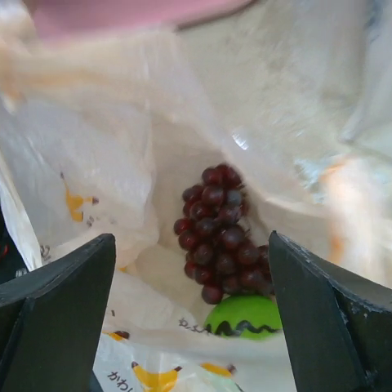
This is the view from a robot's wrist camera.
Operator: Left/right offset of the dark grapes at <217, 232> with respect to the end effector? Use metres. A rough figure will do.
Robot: 0.02 m right or so.
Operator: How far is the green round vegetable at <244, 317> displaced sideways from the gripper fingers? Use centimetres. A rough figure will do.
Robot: Around 4 cm right.
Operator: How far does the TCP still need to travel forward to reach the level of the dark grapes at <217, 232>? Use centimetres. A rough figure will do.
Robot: Still 8 cm.
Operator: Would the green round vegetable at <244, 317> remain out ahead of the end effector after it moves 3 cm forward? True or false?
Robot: false
